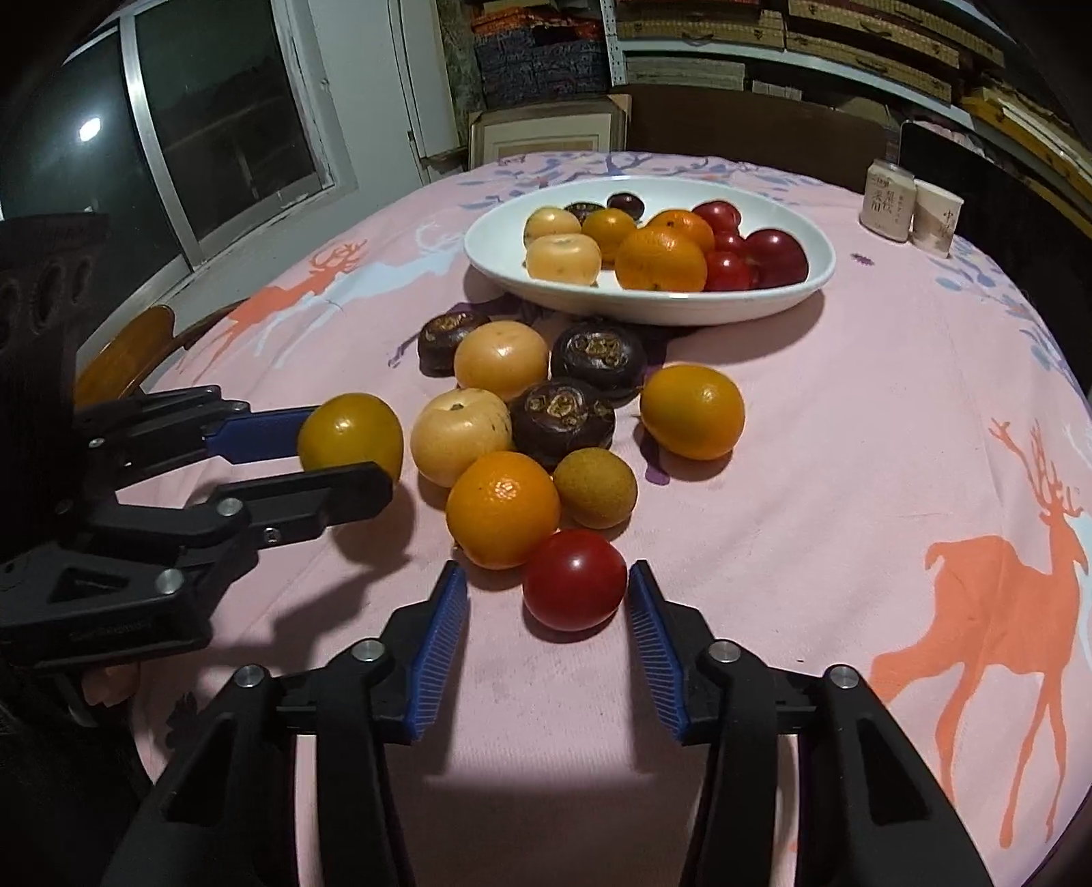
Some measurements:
Question: The small red tomato located at [574, 577] — how wide is it in reality (m)?
Answer: 0.029 meters

Question: Do you know how wide the small olive-brown round fruit located at [597, 484] is (m)?
Answer: 0.024 meters

Question: What is the distance between the camera and the small olive-brown round fruit located at [597, 484] (m)?
Answer: 0.131 meters

Question: How far away does the small red tomato located at [574, 577] sit from the point where this was shot (m)?
Answer: 0.112 meters

